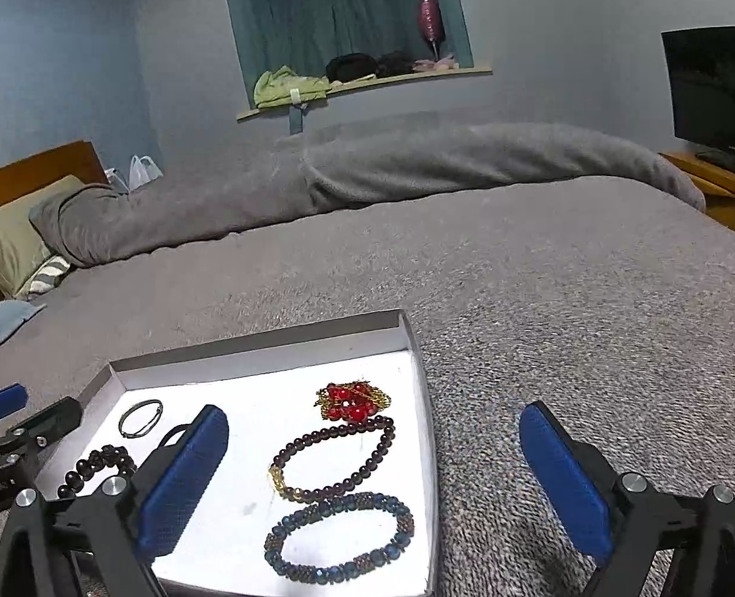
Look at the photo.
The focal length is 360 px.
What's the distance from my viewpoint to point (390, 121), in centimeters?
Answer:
115.7 centimeters.
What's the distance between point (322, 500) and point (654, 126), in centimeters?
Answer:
208.2 centimeters.
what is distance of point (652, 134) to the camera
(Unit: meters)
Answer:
1.303 meters.
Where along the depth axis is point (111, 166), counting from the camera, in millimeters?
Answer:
1662 millimeters.
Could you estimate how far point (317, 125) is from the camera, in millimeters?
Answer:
2081 millimeters.
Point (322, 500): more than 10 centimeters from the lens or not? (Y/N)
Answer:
Y.
